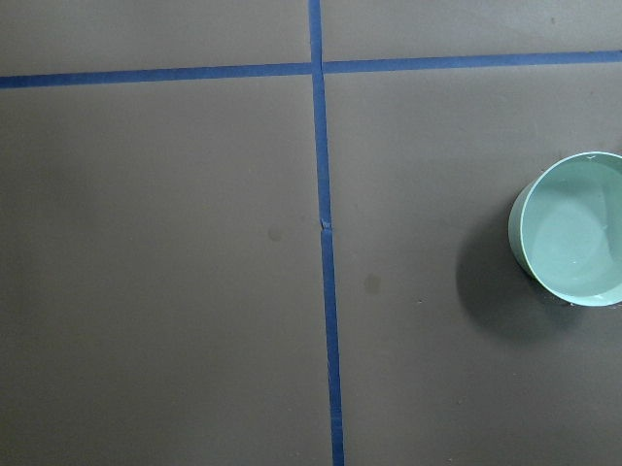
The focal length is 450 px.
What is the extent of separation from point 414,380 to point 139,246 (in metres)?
0.256

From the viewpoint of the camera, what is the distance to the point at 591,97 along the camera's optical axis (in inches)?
15.10

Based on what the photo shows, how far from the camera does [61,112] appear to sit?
1.209 feet

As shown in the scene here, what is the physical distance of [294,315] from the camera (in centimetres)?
37.8

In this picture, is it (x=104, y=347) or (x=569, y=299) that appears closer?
(x=569, y=299)

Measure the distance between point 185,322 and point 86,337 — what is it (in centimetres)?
8.2

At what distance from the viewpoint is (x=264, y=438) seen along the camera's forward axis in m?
0.378

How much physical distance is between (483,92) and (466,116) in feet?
0.083

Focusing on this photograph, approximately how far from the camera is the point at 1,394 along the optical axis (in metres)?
0.370

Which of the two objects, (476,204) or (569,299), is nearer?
(569,299)

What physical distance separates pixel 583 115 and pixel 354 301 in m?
0.252

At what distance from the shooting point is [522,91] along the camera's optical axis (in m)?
0.381

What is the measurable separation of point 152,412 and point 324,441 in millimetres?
145

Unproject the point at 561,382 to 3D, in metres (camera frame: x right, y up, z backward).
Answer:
(0.214, -0.127, -0.387)

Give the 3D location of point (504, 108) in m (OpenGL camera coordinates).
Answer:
(0.163, 0.108, -0.381)

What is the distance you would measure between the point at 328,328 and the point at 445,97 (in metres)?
0.218

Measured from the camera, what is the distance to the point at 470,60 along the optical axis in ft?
1.245

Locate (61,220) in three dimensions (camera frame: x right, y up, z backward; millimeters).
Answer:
(-205, 12, -370)

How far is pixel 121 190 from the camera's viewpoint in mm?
371

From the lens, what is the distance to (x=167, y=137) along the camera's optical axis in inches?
14.65
